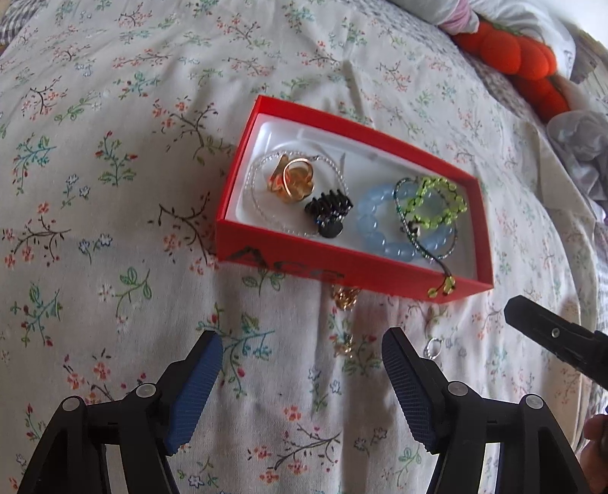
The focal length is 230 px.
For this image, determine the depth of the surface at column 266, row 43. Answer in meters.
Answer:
0.277 meters
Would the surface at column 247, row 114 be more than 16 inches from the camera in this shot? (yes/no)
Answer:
no
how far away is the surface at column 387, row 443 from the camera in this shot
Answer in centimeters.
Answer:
15.4 centimeters
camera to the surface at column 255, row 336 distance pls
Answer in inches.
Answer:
6.4 inches
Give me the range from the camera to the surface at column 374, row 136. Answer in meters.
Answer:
0.175 meters
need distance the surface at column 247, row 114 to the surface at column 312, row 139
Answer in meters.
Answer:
0.073 meters
